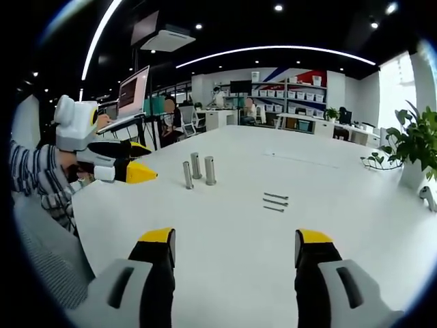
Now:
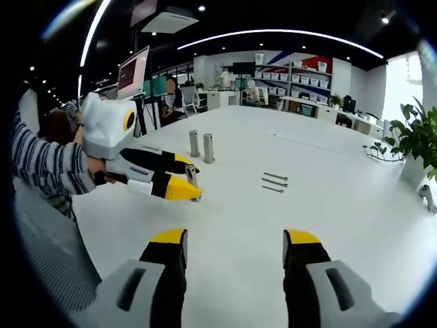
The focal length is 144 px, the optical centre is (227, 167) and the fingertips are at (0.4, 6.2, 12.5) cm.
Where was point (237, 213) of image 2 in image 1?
[240, 233]
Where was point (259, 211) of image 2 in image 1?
[261, 230]
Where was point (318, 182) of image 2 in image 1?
[318, 198]
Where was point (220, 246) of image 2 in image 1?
[223, 263]
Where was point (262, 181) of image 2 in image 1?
[263, 201]
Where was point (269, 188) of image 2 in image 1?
[270, 208]
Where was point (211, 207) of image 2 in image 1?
[213, 227]
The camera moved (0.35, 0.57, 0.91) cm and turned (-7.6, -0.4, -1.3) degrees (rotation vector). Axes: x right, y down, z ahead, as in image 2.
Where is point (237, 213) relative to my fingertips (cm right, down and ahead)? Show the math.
In image 1: (240, 233)
Lens distortion: small
Corrected for the turn = (240, 233) rotated by (7.6, 0.4, 1.3) degrees = (239, 211)
Parallax in x = 239 − 237 = 2 px, too small to triangulate
Depth by eye ≈ 20.3 cm
Right of the camera ≈ 1.5 cm
Down from the camera ≈ 6.8 cm
From the fingertips = (right, down, depth) − fingertips = (1.5, 6.8, 20.3) − (0.4, 6.2, 12.5) = (1.1, 0.6, 7.8) cm
Between the fingers? no
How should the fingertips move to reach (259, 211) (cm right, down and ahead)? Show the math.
In image 1: (261, 230)
Lens distortion: small
Corrected for the turn = (261, 230) rotated by (7.6, 0.4, 1.3) degrees = (259, 209)
Parallax in y = 209 − 211 = -2 px, too small to triangulate
Depth by eye ≈ 20.5 cm
Right of the camera ≈ 4.9 cm
Down from the camera ≈ 6.7 cm
From the fingertips = (right, down, depth) − fingertips = (4.9, 6.7, 20.5) − (0.4, 6.2, 12.5) = (4.5, 0.5, 8.0) cm
Between the fingers? no
